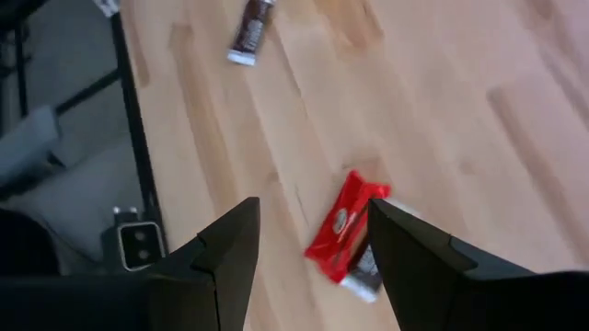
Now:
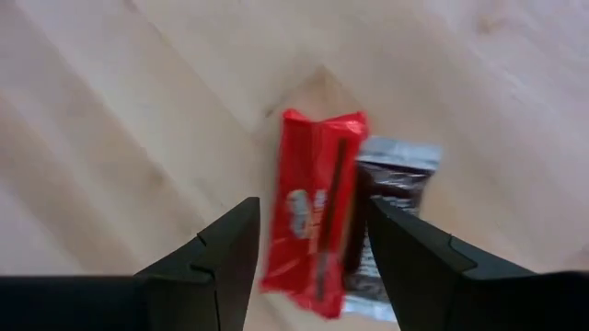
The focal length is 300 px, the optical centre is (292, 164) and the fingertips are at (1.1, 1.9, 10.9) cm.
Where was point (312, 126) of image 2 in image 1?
[362, 183]
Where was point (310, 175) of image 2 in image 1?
[352, 204]
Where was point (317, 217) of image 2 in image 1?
[348, 225]
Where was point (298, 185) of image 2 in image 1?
[345, 207]
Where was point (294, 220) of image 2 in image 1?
[337, 223]
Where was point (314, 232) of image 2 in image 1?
[343, 232]
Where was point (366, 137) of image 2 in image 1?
[386, 196]
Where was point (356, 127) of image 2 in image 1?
[382, 191]
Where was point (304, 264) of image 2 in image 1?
[331, 247]
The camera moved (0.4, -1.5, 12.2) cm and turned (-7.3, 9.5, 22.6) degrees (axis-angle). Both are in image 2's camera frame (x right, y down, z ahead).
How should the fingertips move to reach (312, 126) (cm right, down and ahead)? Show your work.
Match in image 1: (362, 183)
Lens distortion: small
Without the rotation = (362, 183) rotated by (7.3, -9.5, -22.6) degrees = (307, 127)
Parallax in x = 307 - 312 = -5 px, too small to triangulate
Depth ≈ 11.4 cm
Right of the camera = (x - centre x) · depth / focal length = (312 - 292) · 11.4 / 300 = 0.8 cm
Down from the camera = (y - centre y) · depth / focal length = (126 - 164) · 11.4 / 300 = -1.4 cm
From the fingertips = (right, down, depth) - fingertips = (0.8, -1.4, 11.4) - (1.1, 1.9, 10.9) = (-0.3, -3.3, 0.5) cm
Would the fingertips close on that exact spot? no
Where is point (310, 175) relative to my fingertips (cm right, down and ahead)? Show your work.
Match in image 1: (352, 204)
Lens distortion: small
Without the rotation = (352, 204) rotated by (7.3, -9.5, -22.6) degrees = (306, 150)
Parallax in y = 150 - 175 = -25 px
Pixels from centre = 150 - 164 = -14 px
Depth = (focal length · move down - pixels from centre · move ahead) / parallax = (300 · (-1.5) - (-14) · 12.2) / (-25) = (-450 - (-170.8)) / (-25) = -279.2 / (-25) = 11.2 cm
Right of the camera = (x - centre x) · depth / focal length = (310 - 292) · 11.2 / 300 = 0.7 cm
Down from the camera = (y - centre y) · depth / focal length = (175 - 164) · 11.2 / 300 = 0.4 cm
From the fingertips = (right, down, depth) - fingertips = (0.7, 0.4, 11.2) - (1.1, 1.9, 10.9) = (-0.4, -1.5, 0.3) cm
Would the fingertips close on that exact spot? maybe
